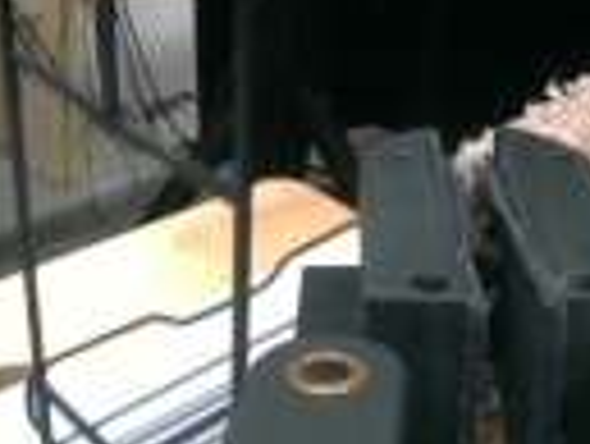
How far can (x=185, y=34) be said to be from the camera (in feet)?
6.02

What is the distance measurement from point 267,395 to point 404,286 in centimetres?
1.7

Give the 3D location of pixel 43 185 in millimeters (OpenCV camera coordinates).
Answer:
(-432, -66, 1754)

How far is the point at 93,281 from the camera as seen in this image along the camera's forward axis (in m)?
0.54

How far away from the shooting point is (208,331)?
0.49 meters

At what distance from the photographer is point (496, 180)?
10.0 centimetres

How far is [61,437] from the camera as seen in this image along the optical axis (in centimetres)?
42.2

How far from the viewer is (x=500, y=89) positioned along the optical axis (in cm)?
142.8

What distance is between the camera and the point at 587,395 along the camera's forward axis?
7.9 centimetres

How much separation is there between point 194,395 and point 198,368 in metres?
0.02

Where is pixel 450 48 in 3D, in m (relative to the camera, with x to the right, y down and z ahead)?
(0.236, -0.262, 1.473)

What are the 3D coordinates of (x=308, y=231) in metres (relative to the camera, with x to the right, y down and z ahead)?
(0.009, 0.005, 0.597)

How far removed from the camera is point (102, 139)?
1864mm

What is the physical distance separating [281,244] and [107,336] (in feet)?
0.42

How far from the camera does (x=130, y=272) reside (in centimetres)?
55.2

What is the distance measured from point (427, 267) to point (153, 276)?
0.47 meters

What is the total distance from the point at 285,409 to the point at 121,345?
418 millimetres
